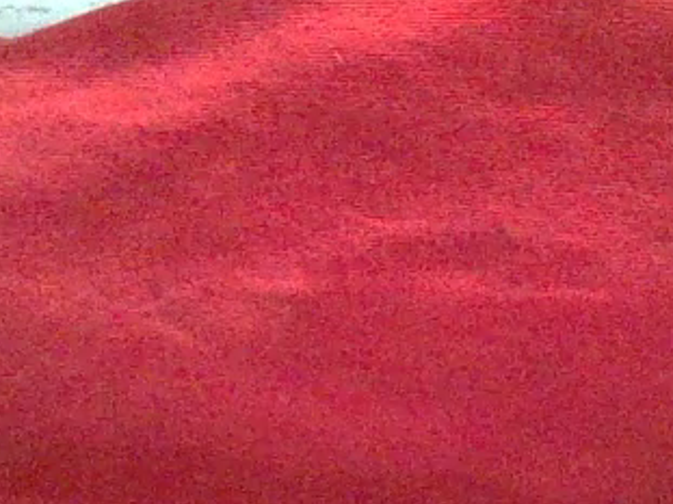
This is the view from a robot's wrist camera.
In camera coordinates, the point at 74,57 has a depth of 15 cm.
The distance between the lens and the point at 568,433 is 15 cm.
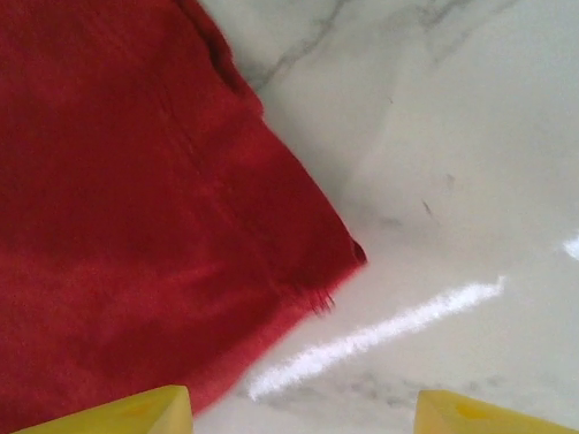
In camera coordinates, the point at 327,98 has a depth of 12 cm.
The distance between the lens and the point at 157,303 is 15 cm.
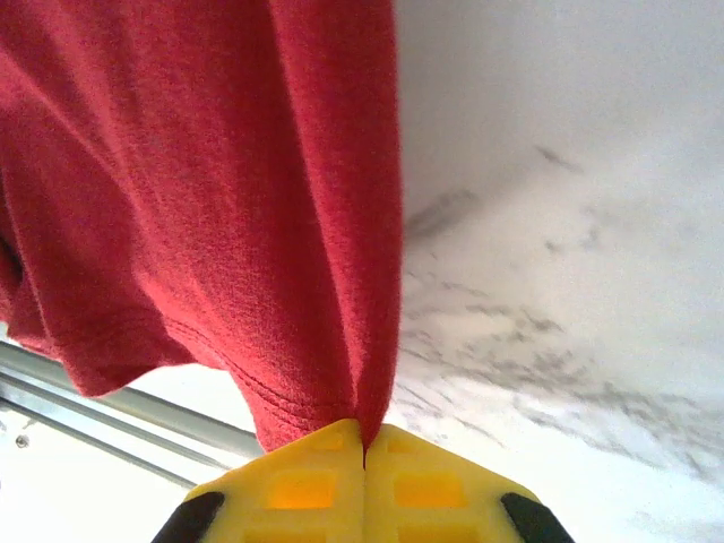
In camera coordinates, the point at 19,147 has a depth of 12 cm.
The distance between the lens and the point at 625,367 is 9 cm.
